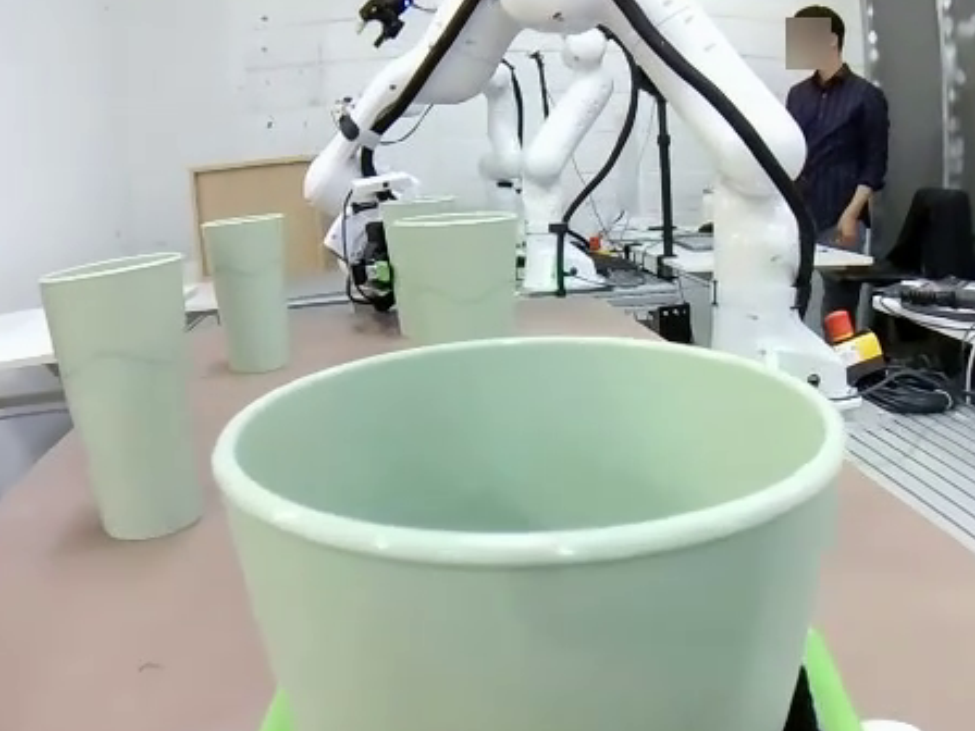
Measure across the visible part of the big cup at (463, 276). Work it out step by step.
True span ≈ 8.3 cm
Endpoints: (394, 282), (513, 272)
Apparent span = √((513 - 394)² + (282 - 272)²) = 119 px
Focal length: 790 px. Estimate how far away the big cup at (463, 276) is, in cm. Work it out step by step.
Depth = focal length × true span / apparent span = 790 × 8.3 / 119 = 55.1 cm
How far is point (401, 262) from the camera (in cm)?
53.2
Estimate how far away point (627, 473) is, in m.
0.131
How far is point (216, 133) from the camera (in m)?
3.311
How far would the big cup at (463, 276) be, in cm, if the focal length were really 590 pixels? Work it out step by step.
Depth = focal length × true span / apparent span = 590 × 8.3 / 119 = 41.2 cm
